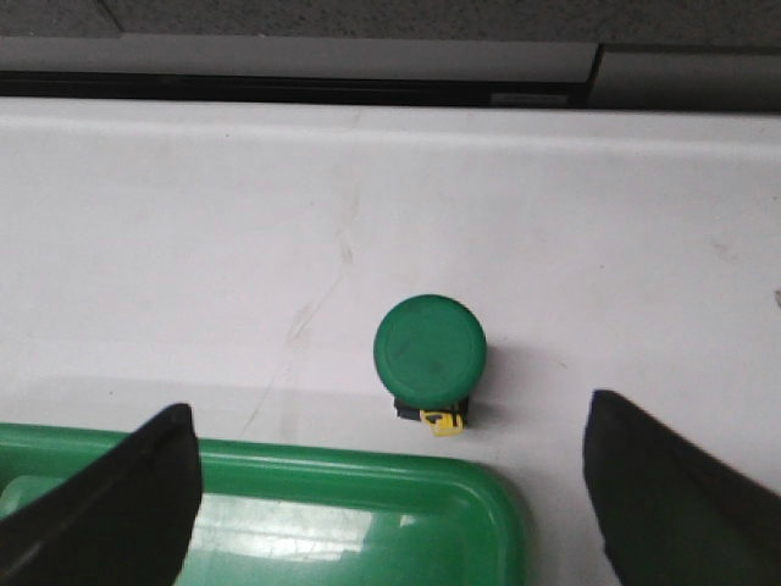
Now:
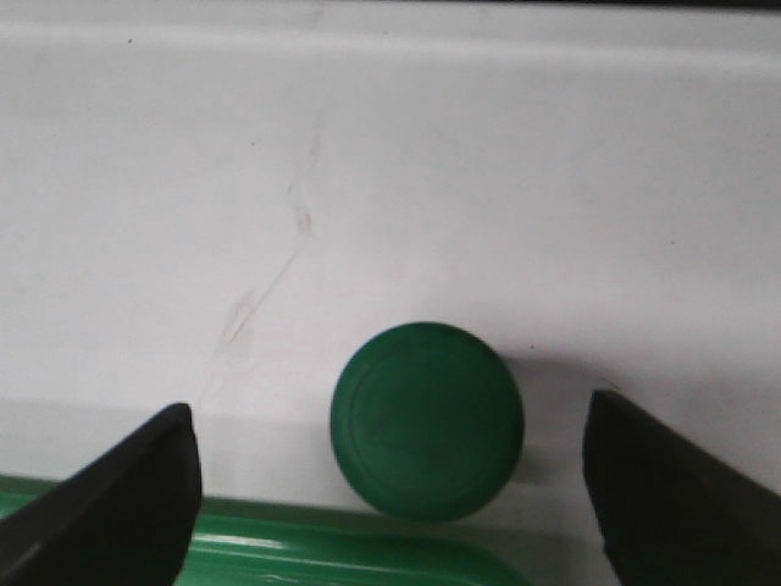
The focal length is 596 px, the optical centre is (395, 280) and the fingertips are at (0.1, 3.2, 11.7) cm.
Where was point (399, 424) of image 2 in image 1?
[413, 350]
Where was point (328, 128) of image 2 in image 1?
[364, 193]
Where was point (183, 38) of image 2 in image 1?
[264, 134]
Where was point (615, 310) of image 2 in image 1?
[562, 313]
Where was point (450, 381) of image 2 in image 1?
[443, 325]
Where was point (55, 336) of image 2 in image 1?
[171, 336]
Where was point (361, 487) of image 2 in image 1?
[391, 387]
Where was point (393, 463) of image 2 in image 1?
[410, 370]
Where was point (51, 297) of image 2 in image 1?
[168, 309]
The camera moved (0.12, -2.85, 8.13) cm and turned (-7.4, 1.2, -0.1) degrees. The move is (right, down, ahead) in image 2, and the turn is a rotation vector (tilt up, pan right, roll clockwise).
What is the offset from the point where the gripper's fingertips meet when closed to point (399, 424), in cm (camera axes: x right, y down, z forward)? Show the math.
In image 1: (413, 350)
Lens distortion: small
Without the rotation = (413, 350) rotated by (7.4, -1.2, 0.1) degrees = (400, 273)
Parallax in y = 273 − 424 = -151 px
Pixels from centre = 273 − 280 = -7 px
Depth = (focal length × move down − pixels from centre × move ahead) ÷ parallax = (596 × (-2.85) − (-7) × 8.13) ÷ (-151) = (-1698.6 − (-56.91)) ÷ (-151) = -1641.69 ÷ (-151) = 10.9 cm
Right of the camera = (x − centre x) × depth ÷ focal length = (399 − 395) × 10.9 ÷ 596 = 0.1 cm
Down from the camera = (y − centre y) × depth ÷ focal length = (424 − 280) × 10.9 ÷ 596 = 2.6 cm
From the fingertips = (right, down, depth) − fingertips = (0.1, 2.6, 10.9) − (0.1, 3.2, 11.7) = (0.0, -0.6, -0.8) cm
Would the fingertips close on that exact spot? yes
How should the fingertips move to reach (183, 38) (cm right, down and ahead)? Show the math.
In image 1: (264, 134)
Lens distortion: small
Without the rotation = (264, 134) rotated by (7.4, -1.2, 0.1) degrees = (245, 48)
Parallax in x = 245 − 183 = 62 px
Pixels from centre = 245 − 395 = -150 px
Depth = (focal length × move right − pixels from centre × move ahead) ÷ parallax = (596 × 0.12 − (-150) × 8.13) ÷ 62 = (71.52 − (-1219.5)) ÷ 62 = 1291.02 ÷ 62 = 20.8 cm
Right of the camera ≈ -7.3 cm
Down from the camera ≈ -8.3 cm
From the fingertips = (right, down, depth) − fingertips = (-7.3, -8.3, 20.8) − (0.1, 3.2, 11.7) = (-7.4, -11.5, 9.1) cm
Would the fingertips close on that exact spot? no
